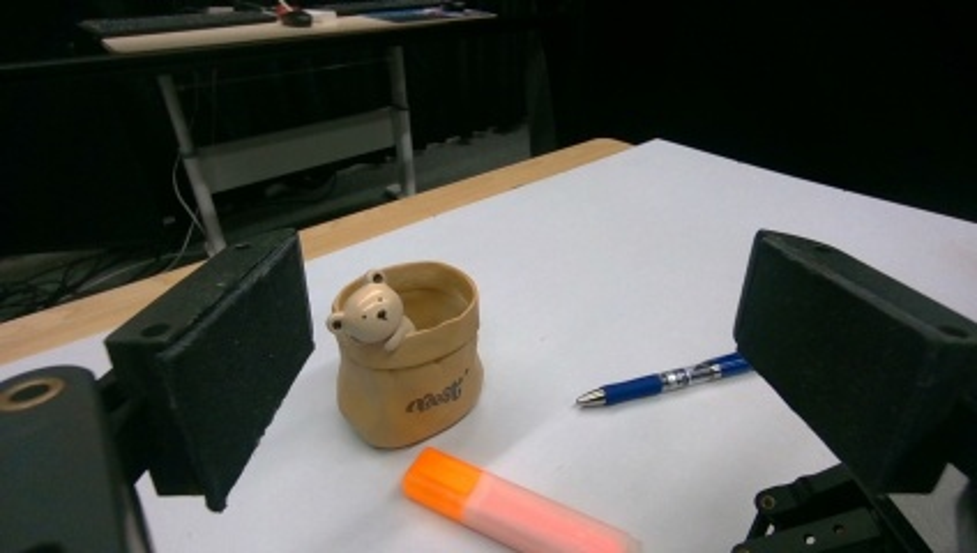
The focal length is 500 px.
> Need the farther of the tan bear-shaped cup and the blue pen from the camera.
Looks like the blue pen.
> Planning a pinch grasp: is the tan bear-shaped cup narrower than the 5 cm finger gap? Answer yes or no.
no
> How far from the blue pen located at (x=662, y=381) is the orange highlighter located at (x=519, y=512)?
approx 12.9 cm
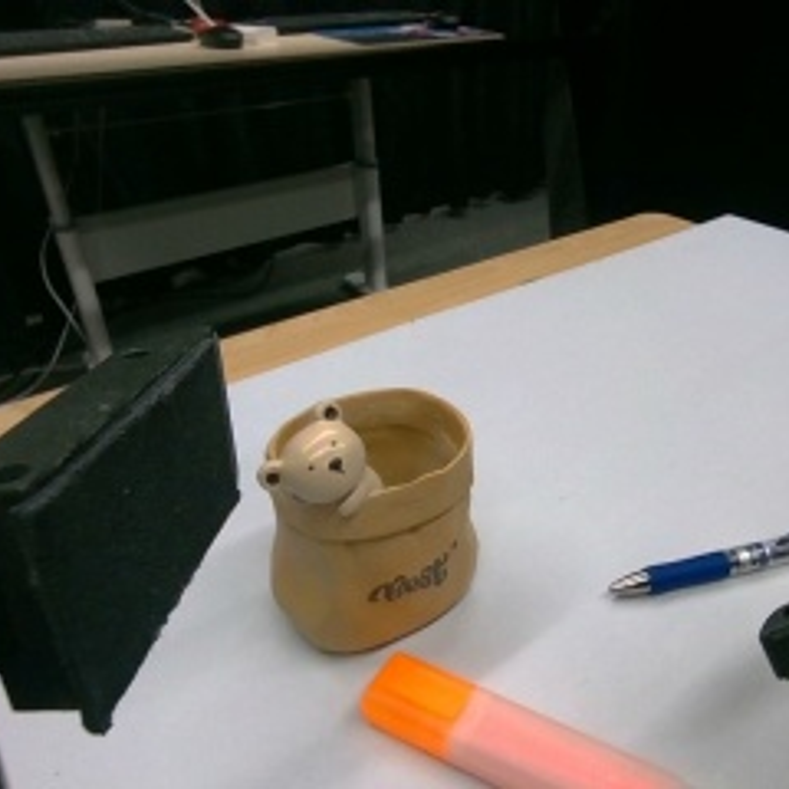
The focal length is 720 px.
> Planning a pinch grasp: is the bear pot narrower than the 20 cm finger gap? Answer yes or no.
yes
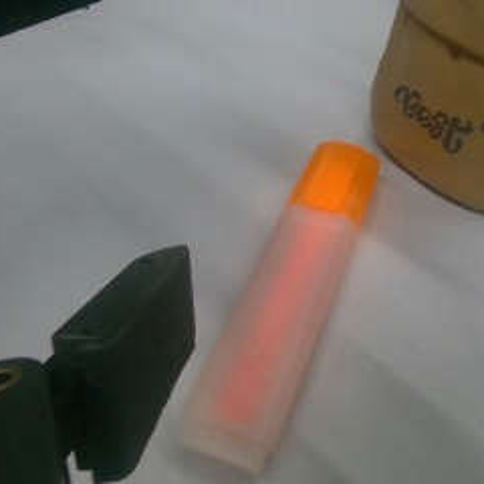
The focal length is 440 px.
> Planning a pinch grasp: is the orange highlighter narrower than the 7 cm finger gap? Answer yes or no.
yes
